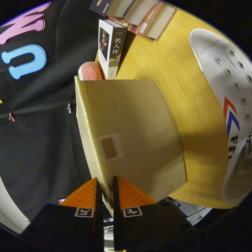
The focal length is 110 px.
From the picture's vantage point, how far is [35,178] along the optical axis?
736 millimetres

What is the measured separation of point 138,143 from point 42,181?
114.7 centimetres

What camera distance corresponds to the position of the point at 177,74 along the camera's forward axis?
0.20 meters

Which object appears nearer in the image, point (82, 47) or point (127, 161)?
point (127, 161)

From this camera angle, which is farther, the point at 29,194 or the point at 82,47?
the point at 29,194

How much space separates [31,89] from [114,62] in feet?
2.84

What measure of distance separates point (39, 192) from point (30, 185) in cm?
12.4

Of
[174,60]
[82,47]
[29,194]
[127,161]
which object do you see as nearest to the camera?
[127,161]

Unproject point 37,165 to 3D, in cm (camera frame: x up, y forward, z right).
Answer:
(-43.2, 79.2, -82.7)

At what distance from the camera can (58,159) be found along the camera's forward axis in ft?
2.92

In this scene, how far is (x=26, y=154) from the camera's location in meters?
0.78

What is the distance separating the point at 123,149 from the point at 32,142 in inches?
44.78

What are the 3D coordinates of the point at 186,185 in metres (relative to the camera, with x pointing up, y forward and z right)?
(-0.167, 0.228, 0.164)

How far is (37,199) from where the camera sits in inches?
25.74

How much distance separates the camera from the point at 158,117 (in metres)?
0.21

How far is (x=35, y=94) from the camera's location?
2.591 feet

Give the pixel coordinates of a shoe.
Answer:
(241, 104)

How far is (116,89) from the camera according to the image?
18.2 cm
